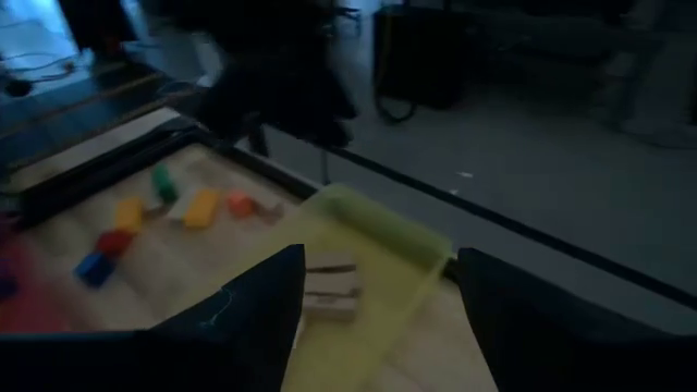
1. I need to know whether the yellow tray at (370, 235) is less than 90 cm from the hand's fingertips. (yes/no)
yes
